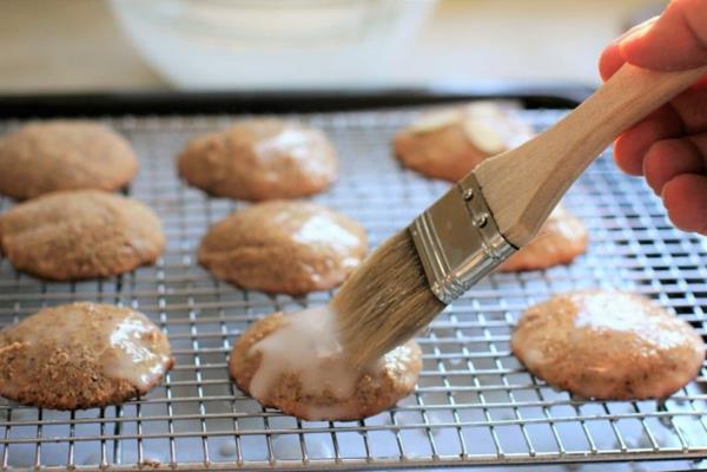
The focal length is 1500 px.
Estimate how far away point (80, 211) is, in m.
0.568
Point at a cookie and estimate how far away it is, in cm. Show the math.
Location: (318, 369)
Edge pixels: (231, 353), (413, 388)
Span in the image = sqrt((413 - 231)**2 + (388 - 353)**2) = 185 px
Actual span ~ 6.1 cm
Depth = focal length * actual span / span in the image = 1500 * 6.1 / 185 = 49.5 cm
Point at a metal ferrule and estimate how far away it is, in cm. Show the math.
Location: (458, 241)
Edge pixels: (449, 302), (470, 174)
Span in the image = sqrt((470 - 449)**2 + (302 - 174)**2) = 130 px
Actual span ~ 4.0 cm
Depth = focal length * actual span / span in the image = 1500 * 4.0 / 130 = 46.2 cm
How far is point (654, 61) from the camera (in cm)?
43.5
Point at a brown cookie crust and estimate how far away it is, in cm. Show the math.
Location: (607, 345)
Edge pixels: (513, 335), (704, 356)
Span in the image = sqrt((704 - 513)**2 + (356 - 335)**2) = 192 px
Actual span ~ 6.6 cm
Depth = focal length * actual span / span in the image = 1500 * 6.6 / 192 = 51.6 cm
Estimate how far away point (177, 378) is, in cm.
50.7
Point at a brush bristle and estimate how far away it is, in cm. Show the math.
Location: (384, 301)
Edge pixels: (354, 362), (414, 244)
Span in the image = sqrt((414 - 354)**2 + (362 - 244)**2) = 132 px
Actual span ~ 4.2 cm
Depth = focal length * actual span / span in the image = 1500 * 4.2 / 132 = 47.7 cm
